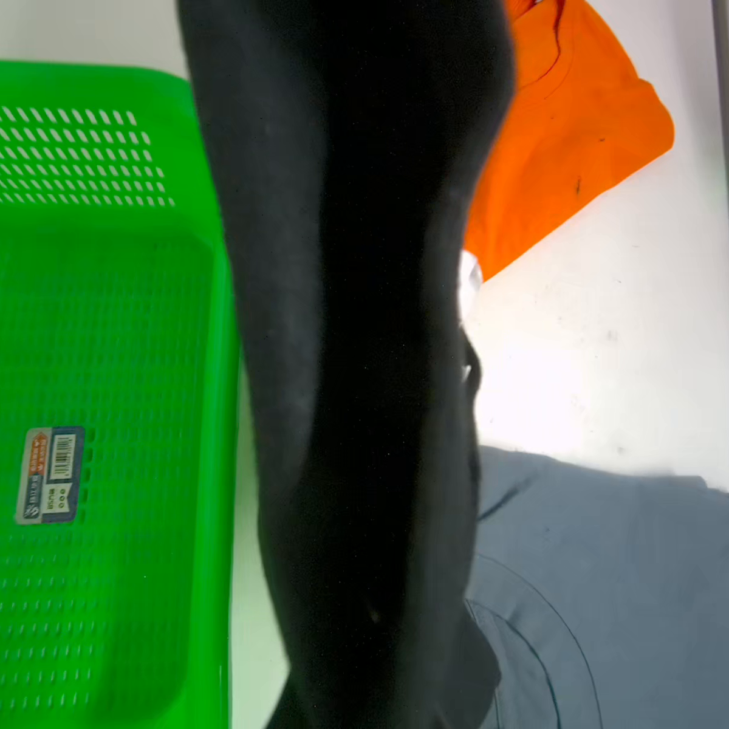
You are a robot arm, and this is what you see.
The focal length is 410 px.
Distance of the sticker at (53, 451) from the lens? [meters] 0.267
how far away is the green basket at (8, 294) from the camera in this shot
[meters] 0.290
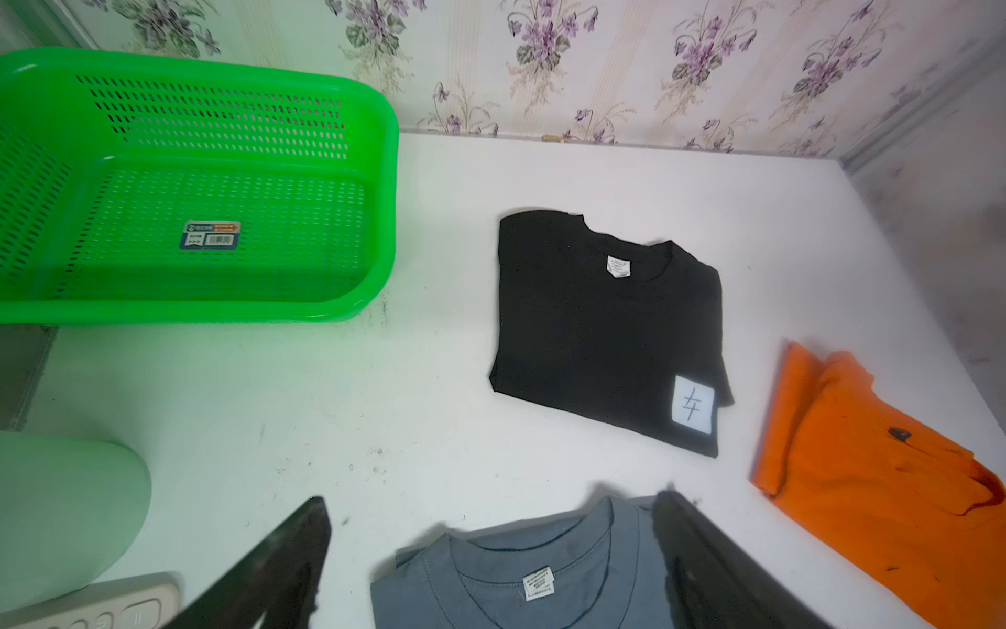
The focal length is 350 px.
Distance of the white label at (693, 398) from the lens? [meters] 0.406
how far away is the slate grey-blue t-shirt at (459, 586) from the camera in this shot
[meters] 0.294
